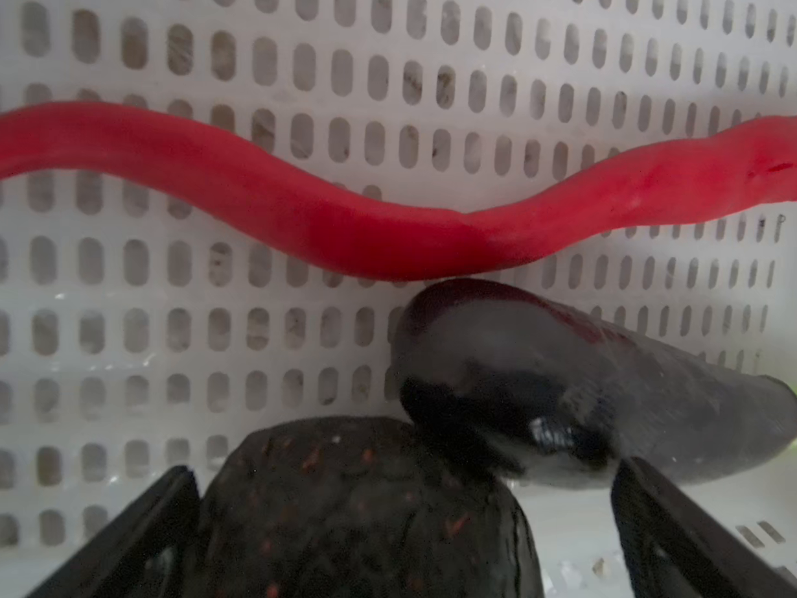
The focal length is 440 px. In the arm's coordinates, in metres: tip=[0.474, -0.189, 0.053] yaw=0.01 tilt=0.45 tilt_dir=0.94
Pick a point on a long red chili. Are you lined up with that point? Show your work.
Long red chili: pixel (772, 160)
Where the gripper would land: (400, 494)
Offset right in the picture ≈ 0.117 m
Offset up in the picture ≈ 0.070 m
Picture right, in the arm's axes = (cos(yaw), sin(yaw)) = (cos(0.01), sin(0.01)) = (1.000, 0.010)
Picture up, in the arm's axes = (-sin(yaw), cos(yaw)) = (-0.010, 1.000)
Move = offset right * picture right + offset up * picture up = 0.117 * (1.000, 0.010) + 0.070 * (-0.010, 1.000) = (0.116, 0.071) m
New position = tip + move = (0.474, -0.189) + (0.116, 0.071) = (0.590, -0.118) m
Distance to move = sqrt(0.116^2 + 0.071^2) = 0.136 m
Lined up (within 0.02 m)? 0.136 >= 0.02, so no
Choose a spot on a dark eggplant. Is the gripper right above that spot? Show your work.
Dark eggplant: pixel (543, 392)
Where the gripper would land: (400, 494)
Offset right in the picture ≈ 0.026 m
Offset up in the picture ≈ 0.024 m
Picture right, in the arm's axes = (cos(yaw), sin(yaw)) = (cos(0.01), sin(0.01)) = (1.000, 0.010)
Picture up, in the arm's axes = (-sin(yaw), cos(yaw)) = (-0.010, 1.000)
Move = offset right * picture right + offset up * picture up = 0.026 * (1.000, 0.010) + 0.024 * (-0.010, 1.000) = (0.026, 0.024) m
New position = tip + move = (0.474, -0.189) + (0.026, 0.024) = (0.500, -0.165) m
Distance to move = sqrt(0.026^2 + 0.024^2) = 0.035 m
Lined up (within 0.02 m)? 0.035 >= 0.02, so no
